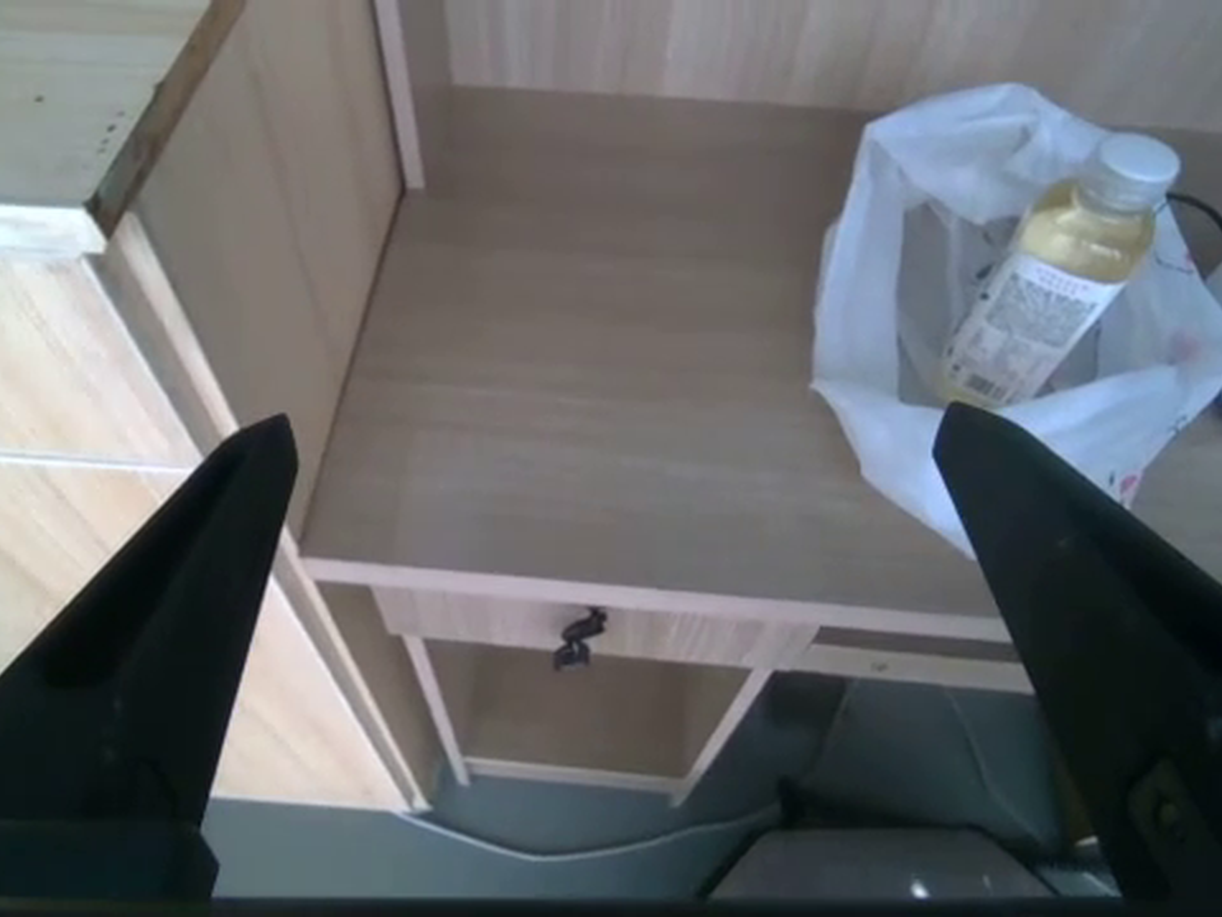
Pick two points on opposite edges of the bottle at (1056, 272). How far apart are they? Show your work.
Physical size: about 5.9 cm
Edge pixels: (1013, 242), (1104, 306)
Apparent size = sqrt((1104 - 1013)^2 + (306 - 242)^2) = 111 px
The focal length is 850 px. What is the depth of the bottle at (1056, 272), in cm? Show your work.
Distance from the camera = focal length * physical size / apparent size = 850 * 5.9 / 111 = 45.2 cm
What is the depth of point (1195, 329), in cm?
49.5
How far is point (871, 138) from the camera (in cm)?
57.3
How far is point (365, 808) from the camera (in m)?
1.033
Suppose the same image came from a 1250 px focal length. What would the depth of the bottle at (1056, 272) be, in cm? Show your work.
Distance from the camera = focal length * physical size / apparent size = 1250 * 5.9 / 111 = 66.4 cm
